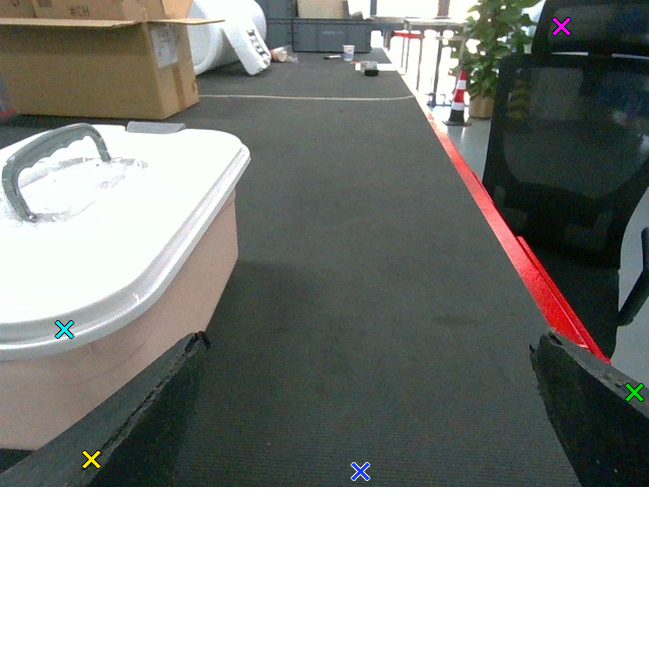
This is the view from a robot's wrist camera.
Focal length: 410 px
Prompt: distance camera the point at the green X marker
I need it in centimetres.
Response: 7.4

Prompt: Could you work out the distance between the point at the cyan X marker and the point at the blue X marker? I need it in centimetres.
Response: 21.6

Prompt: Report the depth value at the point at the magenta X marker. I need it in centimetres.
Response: 108.6

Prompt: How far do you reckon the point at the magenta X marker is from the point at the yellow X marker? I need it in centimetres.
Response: 137.5

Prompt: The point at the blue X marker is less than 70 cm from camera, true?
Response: yep

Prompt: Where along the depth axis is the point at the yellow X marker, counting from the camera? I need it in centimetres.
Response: 6.5

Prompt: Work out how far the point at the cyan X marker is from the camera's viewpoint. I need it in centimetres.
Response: 20.6

